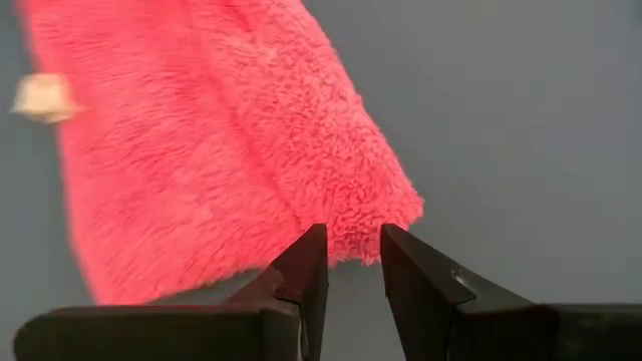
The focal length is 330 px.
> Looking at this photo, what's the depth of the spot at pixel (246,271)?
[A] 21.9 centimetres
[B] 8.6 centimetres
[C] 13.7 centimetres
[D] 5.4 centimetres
C
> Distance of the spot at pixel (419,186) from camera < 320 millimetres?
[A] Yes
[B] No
A
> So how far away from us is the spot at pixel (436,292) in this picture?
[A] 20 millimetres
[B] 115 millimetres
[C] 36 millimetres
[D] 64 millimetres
D
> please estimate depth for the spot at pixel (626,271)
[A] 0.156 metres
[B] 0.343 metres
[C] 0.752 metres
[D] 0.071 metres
A
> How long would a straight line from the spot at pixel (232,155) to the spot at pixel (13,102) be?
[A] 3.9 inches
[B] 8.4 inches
A
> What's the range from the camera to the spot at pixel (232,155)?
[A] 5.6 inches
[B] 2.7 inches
A
